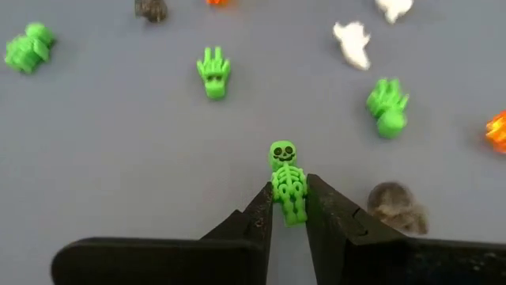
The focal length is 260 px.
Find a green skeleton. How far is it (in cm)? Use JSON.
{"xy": [288, 182], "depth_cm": 9.9}
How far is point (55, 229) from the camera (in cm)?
11.5
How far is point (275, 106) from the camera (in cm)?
14.9
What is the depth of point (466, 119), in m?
0.144
